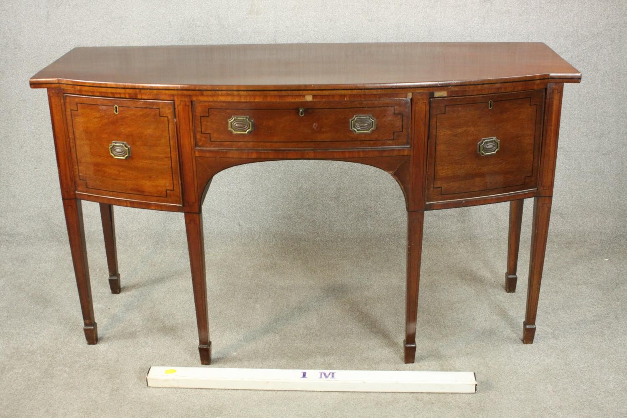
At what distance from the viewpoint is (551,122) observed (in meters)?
2.21

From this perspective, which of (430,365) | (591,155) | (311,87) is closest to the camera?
(311,87)

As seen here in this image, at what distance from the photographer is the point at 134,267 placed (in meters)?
3.11

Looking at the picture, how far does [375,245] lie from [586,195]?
95 centimetres

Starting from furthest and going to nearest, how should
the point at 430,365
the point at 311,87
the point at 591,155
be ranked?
the point at 591,155
the point at 430,365
the point at 311,87

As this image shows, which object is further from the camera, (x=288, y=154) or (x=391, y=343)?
(x=391, y=343)

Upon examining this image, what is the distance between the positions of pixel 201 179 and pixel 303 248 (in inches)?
43.3

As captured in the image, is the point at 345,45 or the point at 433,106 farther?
the point at 345,45

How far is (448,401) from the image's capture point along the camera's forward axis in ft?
7.45

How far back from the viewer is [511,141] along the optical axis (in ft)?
7.27

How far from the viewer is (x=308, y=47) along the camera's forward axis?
2613 millimetres

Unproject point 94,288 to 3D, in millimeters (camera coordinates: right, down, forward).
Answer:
(-889, 323, 2961)

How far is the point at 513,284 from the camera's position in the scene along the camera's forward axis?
287cm

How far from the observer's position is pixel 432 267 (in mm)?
3059

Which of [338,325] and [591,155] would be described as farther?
[591,155]

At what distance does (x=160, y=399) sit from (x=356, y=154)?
987 mm

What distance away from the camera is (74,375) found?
2.42m

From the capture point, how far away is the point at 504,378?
2.37m

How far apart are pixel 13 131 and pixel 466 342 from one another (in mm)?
2106

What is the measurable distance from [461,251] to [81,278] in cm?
159

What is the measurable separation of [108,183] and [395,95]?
3.05 ft

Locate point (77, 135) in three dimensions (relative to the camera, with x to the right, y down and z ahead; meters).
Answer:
(-0.72, -0.23, 2.25)

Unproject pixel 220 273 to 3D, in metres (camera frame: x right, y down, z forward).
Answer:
(-0.39, 0.27, 3.04)
